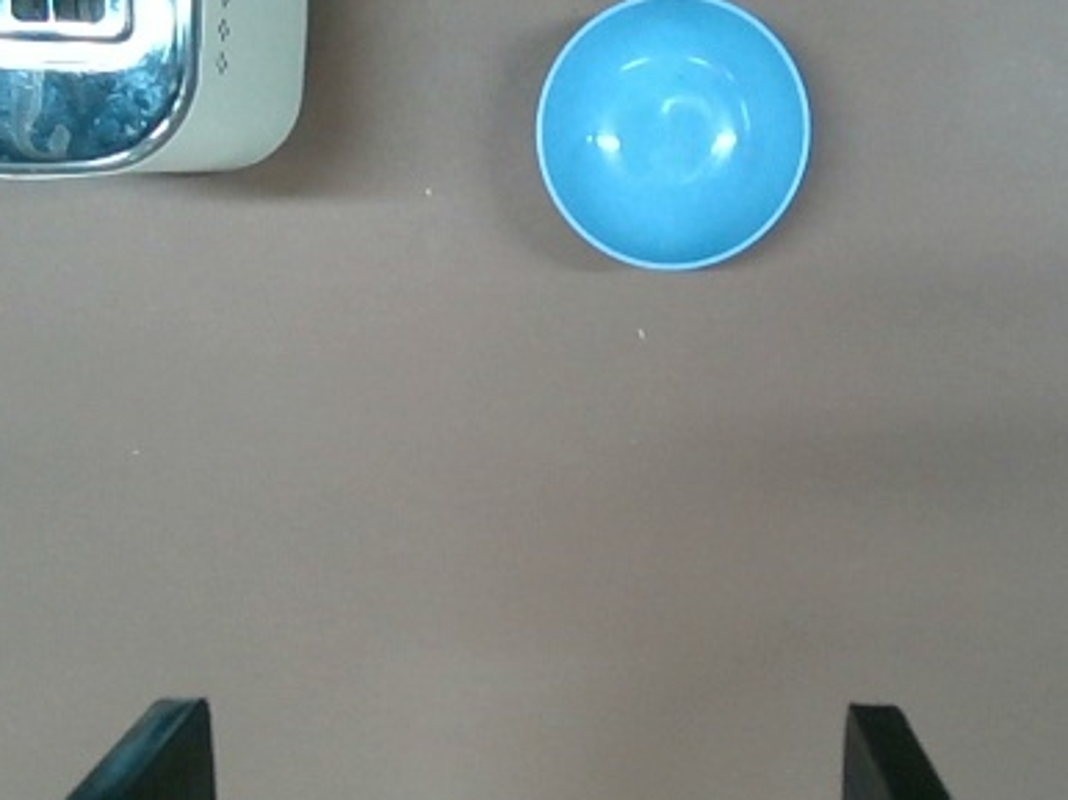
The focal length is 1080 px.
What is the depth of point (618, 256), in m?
0.555
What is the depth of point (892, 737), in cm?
13.6
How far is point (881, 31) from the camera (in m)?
0.571
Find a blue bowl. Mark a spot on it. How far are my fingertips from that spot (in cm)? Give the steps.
Where the fingertips would meet: at (527, 769), depth ~ 16.4 cm
Blue bowl: at (676, 101), depth ~ 56.0 cm
Ahead = object depth - fingertip depth = 56.0 - 16.4 = 39.6 cm
Right of the fingertips ~ 5.3 cm
Down from the fingertips ~ -19.9 cm
Distance = sqrt(ahead**2 + right**2 + down**2) = sqrt(39.6**2 + 5.3**2 + (-19.9)**2) = 44.6 cm
